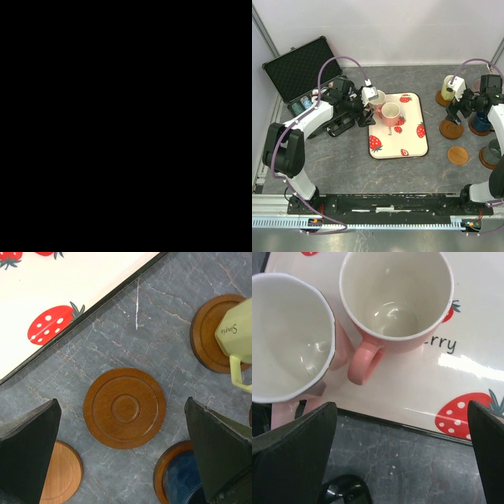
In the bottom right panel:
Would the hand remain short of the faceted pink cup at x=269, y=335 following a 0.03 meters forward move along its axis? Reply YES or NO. YES
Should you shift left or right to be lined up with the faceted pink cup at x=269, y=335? left
